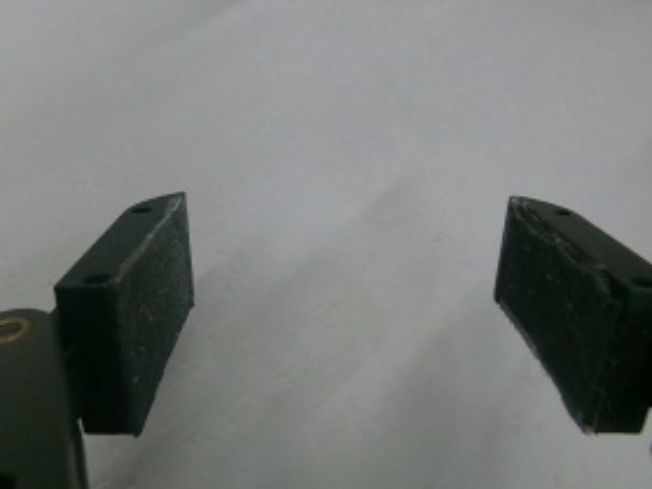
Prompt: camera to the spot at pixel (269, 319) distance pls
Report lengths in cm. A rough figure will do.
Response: Roughly 12 cm

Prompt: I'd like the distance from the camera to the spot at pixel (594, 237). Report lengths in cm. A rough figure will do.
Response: Roughly 9 cm

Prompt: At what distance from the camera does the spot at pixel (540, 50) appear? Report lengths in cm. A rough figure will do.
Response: Roughly 17 cm

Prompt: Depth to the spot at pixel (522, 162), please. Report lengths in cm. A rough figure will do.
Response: Roughly 15 cm

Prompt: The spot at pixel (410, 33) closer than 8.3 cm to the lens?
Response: No

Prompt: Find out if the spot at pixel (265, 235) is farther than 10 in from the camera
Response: No

